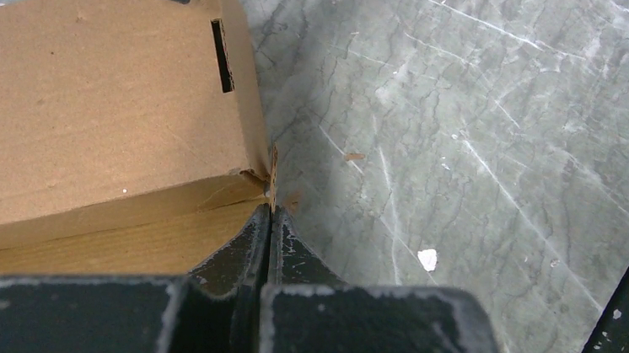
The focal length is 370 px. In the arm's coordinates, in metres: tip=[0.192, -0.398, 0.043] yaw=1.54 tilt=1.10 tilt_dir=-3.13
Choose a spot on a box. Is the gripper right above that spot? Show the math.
Box: pixel (99, 146)
Where the gripper would land: (281, 217)
Error right in the image ≈ -0.063 m
Error up in the image ≈ 0.022 m
Image right, in the arm's axes = (cos(yaw), sin(yaw)) = (cos(1.54), sin(1.54)) = (0.031, 1.000)
Image up, in the arm's axes = (-sin(yaw), cos(yaw)) = (-1.000, 0.031)
Move = error right * image right + error up * image up = -0.063 * (0.031, 1.000) + 0.022 * (-1.000, 0.031) = (-0.024, -0.062) m
New position = tip + move = (0.192, -0.398) + (-0.024, -0.062) = (0.168, -0.460) m
Length of the move = sqrt((-0.024)^2 + (-0.062)^2) = 0.066 m
Lined up (within 0.02 m)? 0.066 >= 0.02, so no
